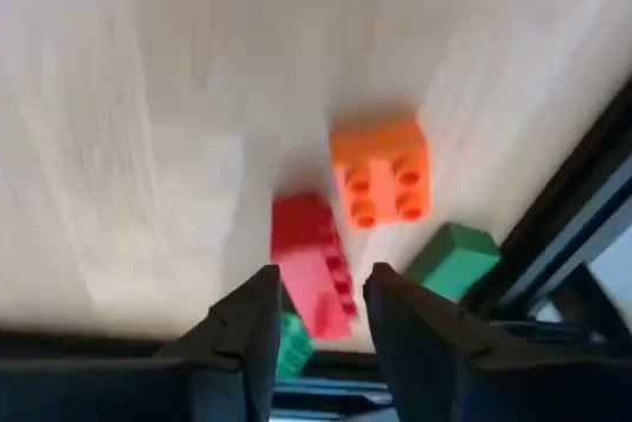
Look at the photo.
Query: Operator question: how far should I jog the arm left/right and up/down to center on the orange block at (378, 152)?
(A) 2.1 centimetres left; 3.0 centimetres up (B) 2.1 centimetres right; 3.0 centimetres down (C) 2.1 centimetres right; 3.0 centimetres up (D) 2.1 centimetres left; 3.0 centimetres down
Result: (C)
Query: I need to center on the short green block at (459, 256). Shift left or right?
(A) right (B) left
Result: (A)
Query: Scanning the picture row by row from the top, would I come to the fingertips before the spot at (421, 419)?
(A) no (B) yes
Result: (B)
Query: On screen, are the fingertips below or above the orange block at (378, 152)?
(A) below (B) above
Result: (A)
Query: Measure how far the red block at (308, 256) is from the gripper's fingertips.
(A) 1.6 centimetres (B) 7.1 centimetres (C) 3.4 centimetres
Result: (C)
